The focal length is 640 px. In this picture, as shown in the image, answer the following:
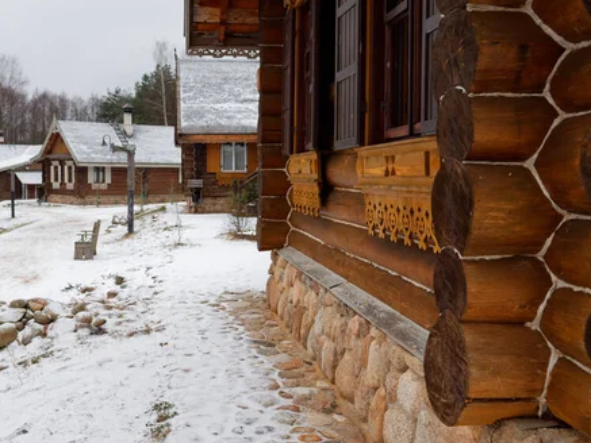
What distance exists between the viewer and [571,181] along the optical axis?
2.27 meters

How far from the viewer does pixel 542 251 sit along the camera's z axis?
250 cm

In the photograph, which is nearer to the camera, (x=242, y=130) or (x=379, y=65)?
(x=379, y=65)

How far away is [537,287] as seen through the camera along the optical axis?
8.24 ft

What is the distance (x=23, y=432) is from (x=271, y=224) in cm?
398

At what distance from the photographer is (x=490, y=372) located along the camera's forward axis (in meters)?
2.50

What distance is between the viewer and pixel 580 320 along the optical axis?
227 cm

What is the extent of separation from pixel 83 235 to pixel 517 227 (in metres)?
14.2

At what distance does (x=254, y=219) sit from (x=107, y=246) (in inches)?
170

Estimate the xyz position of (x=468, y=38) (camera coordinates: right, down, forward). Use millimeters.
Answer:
(639, -680, 2406)

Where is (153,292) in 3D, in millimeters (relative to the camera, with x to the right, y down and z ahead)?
(-2254, 1127, 10030)

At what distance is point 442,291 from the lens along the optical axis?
2694mm

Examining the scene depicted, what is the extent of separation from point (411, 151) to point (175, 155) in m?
35.1

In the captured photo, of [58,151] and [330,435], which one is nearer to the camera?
[330,435]

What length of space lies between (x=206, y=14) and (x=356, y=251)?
18.8 feet

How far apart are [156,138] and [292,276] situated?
32.9 metres

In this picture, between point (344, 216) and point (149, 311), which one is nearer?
point (344, 216)

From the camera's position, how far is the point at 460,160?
8.14 feet

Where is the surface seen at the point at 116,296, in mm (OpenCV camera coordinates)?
(-2870, 1207, 10123)

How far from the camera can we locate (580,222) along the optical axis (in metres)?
2.31

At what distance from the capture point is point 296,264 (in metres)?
6.92

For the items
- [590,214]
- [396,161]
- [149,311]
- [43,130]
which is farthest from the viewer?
[43,130]

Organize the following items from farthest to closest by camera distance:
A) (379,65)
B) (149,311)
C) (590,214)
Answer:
(149,311)
(379,65)
(590,214)
